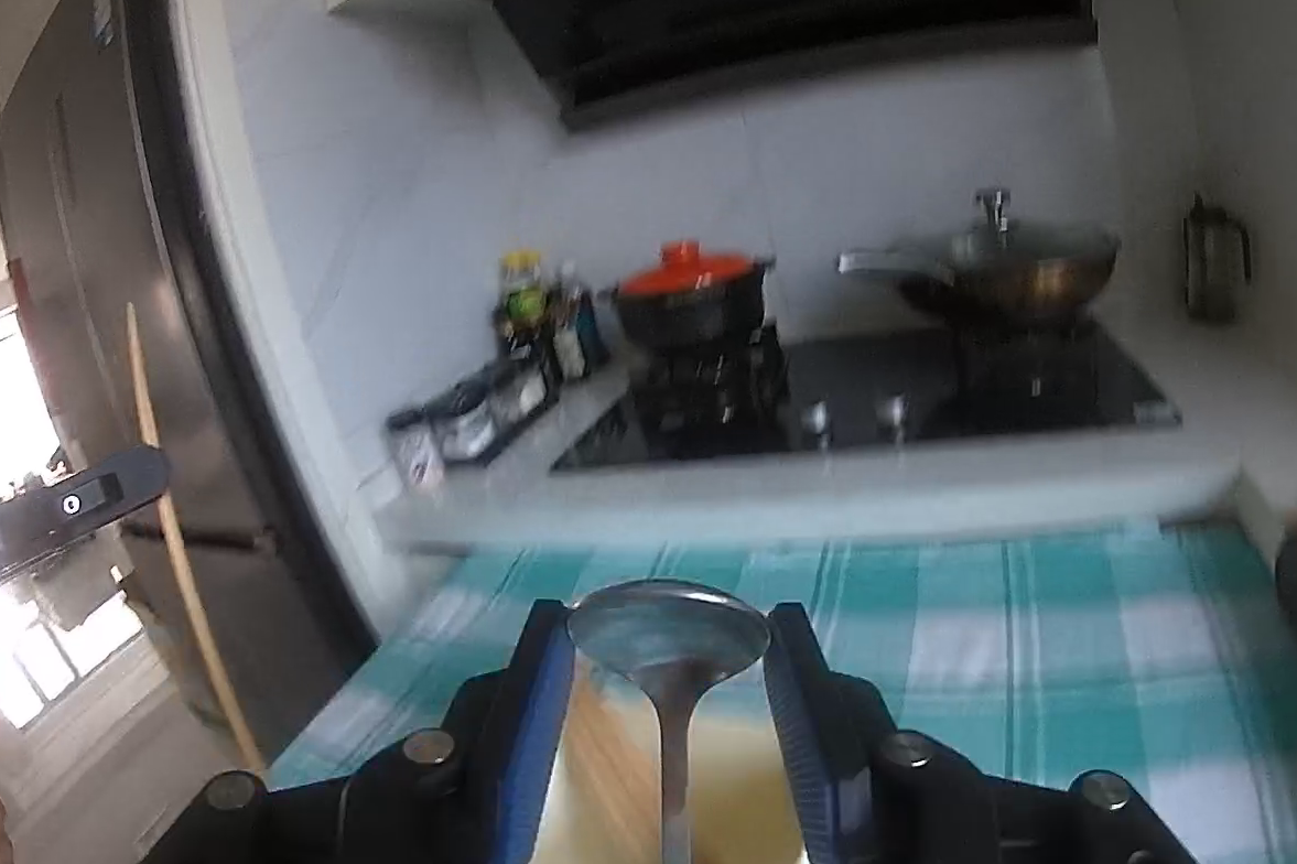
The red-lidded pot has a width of 20 cm.
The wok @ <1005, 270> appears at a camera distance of 65 cm.
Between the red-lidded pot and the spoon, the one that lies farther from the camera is the red-lidded pot.
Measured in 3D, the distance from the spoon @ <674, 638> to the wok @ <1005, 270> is 67 cm.
